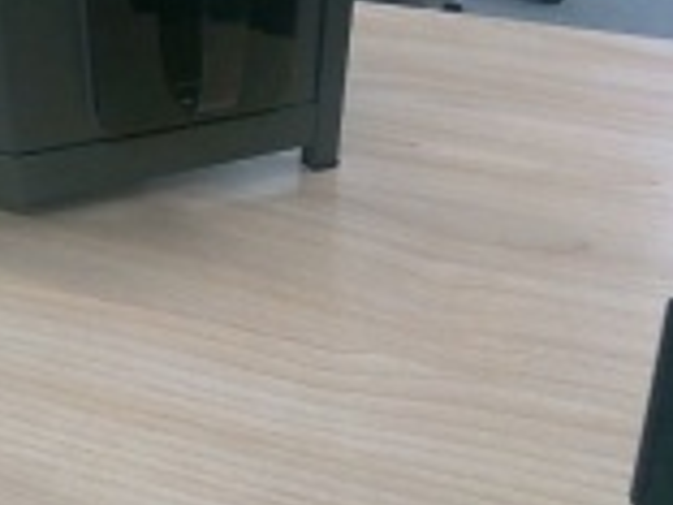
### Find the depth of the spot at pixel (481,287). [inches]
13.9

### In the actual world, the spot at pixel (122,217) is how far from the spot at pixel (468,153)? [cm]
16.1

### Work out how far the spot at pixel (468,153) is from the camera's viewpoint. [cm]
44.0

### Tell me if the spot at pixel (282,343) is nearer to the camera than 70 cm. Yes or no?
yes

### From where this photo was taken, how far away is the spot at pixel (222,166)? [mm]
412

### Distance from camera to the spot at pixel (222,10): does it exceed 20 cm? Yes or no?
yes

